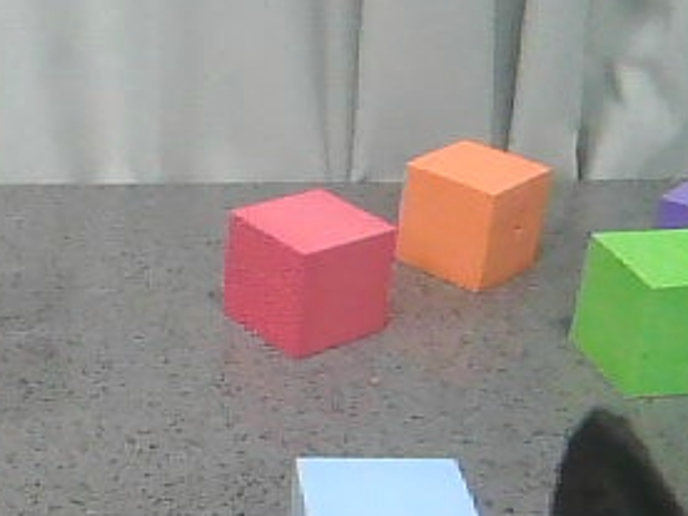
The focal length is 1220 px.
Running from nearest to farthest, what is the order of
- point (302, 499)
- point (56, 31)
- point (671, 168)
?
1. point (302, 499)
2. point (56, 31)
3. point (671, 168)

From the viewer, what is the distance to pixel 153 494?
500mm

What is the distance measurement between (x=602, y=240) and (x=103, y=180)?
33.7 cm

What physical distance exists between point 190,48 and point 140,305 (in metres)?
0.20

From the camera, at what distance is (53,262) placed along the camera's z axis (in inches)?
26.83

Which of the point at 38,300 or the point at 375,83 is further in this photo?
the point at 375,83

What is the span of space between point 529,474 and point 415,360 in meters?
0.10

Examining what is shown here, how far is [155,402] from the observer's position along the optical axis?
563mm

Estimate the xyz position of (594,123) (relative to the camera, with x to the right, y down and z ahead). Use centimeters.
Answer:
(17.1, -9.2, 87.3)

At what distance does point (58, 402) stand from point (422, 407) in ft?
0.56

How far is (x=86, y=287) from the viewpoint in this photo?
660mm

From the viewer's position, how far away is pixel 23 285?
65.4cm

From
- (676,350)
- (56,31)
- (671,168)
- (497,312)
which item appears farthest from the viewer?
(671,168)

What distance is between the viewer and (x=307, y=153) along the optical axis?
0.82 meters

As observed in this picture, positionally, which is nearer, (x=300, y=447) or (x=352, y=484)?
(x=352, y=484)

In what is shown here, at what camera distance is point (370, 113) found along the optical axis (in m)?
0.81

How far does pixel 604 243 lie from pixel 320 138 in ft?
0.84

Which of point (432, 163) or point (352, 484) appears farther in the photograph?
point (432, 163)

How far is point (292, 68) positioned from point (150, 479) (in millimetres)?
358

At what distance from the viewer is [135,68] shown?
77.2cm

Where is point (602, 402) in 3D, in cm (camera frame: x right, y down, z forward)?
(12.2, 6.9, 60.2)

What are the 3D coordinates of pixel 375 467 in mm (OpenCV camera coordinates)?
(11, 74, 434)

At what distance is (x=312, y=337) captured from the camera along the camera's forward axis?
61.2cm
